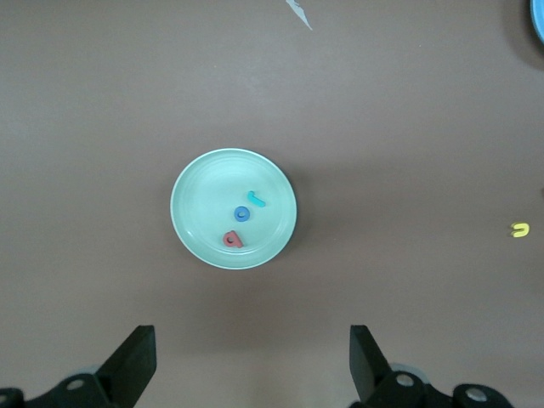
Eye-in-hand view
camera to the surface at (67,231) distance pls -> Approximately 55.6 cm.
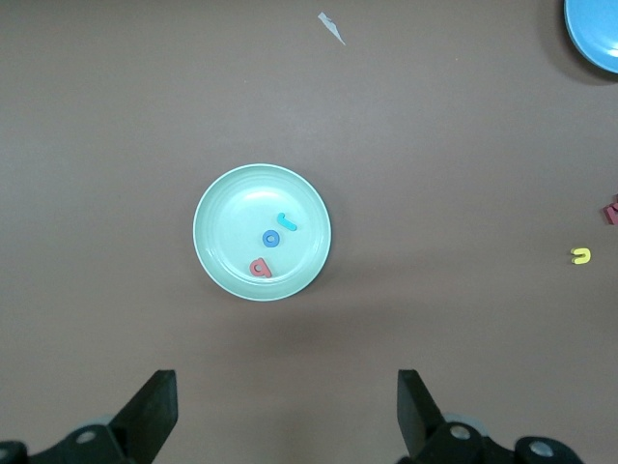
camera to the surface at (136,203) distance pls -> Approximately 55.8 cm.
